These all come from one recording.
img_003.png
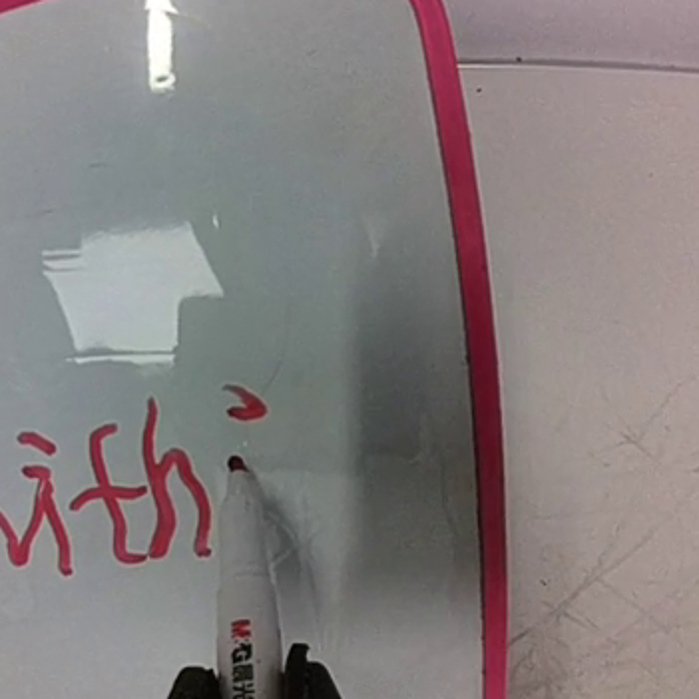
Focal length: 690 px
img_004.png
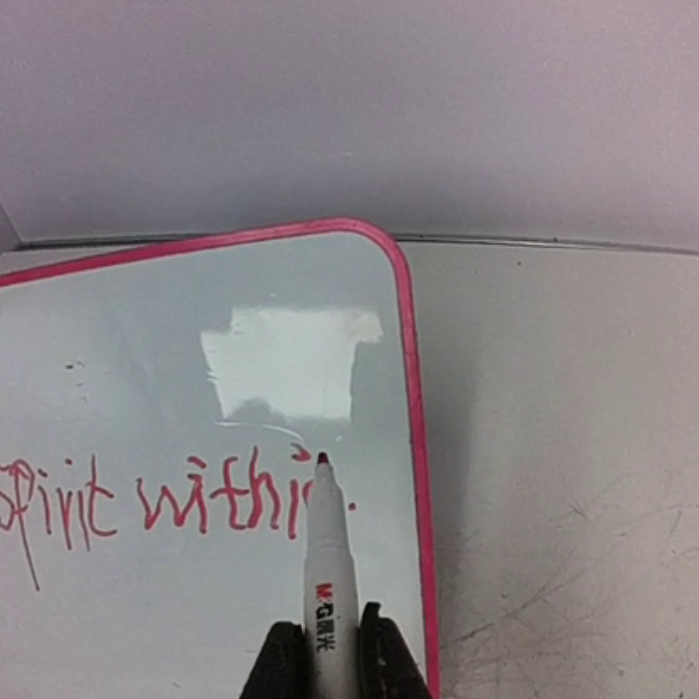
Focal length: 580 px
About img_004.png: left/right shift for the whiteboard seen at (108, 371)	left: 4.1 inches
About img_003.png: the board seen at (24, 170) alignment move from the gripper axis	left: 1.9 inches / up: 2.4 inches
